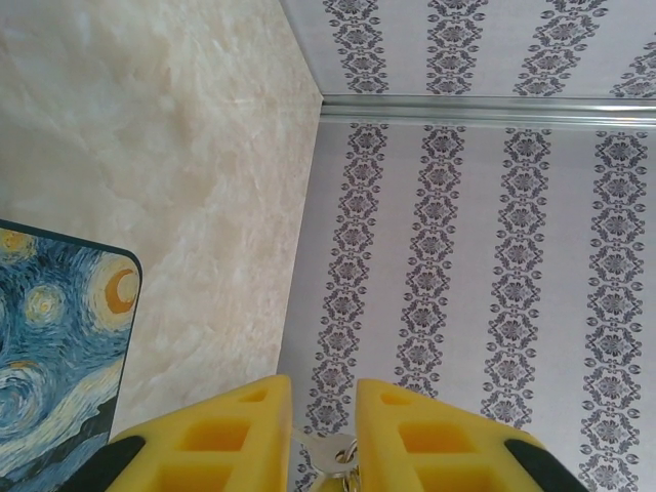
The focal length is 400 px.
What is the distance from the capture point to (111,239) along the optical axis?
10.44 inches

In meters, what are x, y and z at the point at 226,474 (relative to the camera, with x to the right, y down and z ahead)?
(-0.014, 0.033, 0.059)

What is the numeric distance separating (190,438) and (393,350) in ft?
2.02

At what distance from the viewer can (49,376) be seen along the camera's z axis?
14.5cm

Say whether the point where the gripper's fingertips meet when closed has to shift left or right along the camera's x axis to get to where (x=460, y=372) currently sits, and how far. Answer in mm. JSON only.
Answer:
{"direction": "right", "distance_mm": 216}

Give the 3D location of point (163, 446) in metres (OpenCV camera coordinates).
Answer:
(-0.024, 0.031, 0.062)

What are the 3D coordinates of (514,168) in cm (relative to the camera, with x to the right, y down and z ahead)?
(31.9, -13.3, 66.2)

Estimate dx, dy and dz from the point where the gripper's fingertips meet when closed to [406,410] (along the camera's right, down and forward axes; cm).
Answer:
(1.5, -0.5, -2.0)

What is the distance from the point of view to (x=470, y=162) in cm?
68.2

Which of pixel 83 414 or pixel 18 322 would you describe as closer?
pixel 18 322

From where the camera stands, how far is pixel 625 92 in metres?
0.60

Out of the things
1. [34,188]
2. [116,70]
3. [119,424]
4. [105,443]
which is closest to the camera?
[105,443]

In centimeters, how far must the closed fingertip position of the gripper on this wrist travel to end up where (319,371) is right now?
60.3

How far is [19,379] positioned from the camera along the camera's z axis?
0.441 ft

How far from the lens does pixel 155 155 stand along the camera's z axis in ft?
0.98

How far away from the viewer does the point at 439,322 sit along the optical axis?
2.120 ft

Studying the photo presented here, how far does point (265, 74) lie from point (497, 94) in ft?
1.34

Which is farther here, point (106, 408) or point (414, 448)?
point (106, 408)

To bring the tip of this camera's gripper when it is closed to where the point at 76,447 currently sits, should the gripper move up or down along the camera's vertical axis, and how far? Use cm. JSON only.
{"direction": "down", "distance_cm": 4.5}

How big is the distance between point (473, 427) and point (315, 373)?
0.63 m

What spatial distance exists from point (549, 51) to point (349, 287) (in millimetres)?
452

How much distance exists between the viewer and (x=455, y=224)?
66.9cm

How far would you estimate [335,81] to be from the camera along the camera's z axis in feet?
2.26

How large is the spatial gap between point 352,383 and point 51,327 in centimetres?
56.6

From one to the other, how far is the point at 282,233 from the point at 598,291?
0.48 m

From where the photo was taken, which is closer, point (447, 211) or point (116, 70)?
point (116, 70)

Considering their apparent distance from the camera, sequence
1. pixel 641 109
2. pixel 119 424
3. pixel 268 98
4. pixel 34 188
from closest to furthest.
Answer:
1. pixel 34 188
2. pixel 119 424
3. pixel 268 98
4. pixel 641 109
